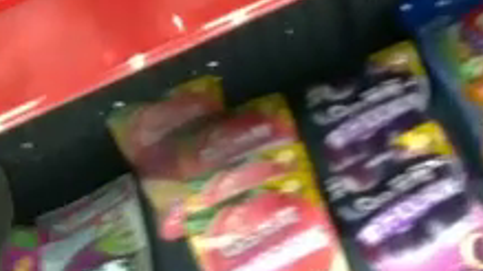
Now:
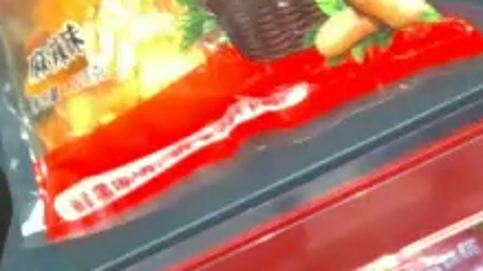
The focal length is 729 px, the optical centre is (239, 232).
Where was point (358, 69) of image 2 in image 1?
out of view
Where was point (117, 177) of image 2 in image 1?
out of view
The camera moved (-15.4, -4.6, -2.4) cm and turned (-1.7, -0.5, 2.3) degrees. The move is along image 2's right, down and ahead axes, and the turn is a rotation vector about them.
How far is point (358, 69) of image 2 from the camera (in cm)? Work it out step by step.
In image 1: out of view, so can't triangulate
Estimated depth ≈ 26.3 cm
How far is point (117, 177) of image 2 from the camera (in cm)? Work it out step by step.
In image 1: out of view, so can't triangulate
Estimated depth ≈ 27.4 cm
